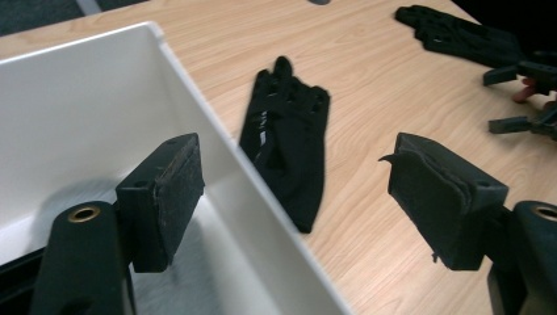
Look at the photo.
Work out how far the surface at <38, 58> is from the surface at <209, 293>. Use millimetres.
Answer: about 198 mm
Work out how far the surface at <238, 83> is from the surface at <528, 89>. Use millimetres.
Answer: about 418 mm
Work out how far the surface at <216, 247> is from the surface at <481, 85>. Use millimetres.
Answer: about 458 mm
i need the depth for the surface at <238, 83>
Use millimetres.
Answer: about 351 mm
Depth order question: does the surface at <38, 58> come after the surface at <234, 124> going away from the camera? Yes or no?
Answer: no
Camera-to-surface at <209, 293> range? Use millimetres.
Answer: about 235 mm
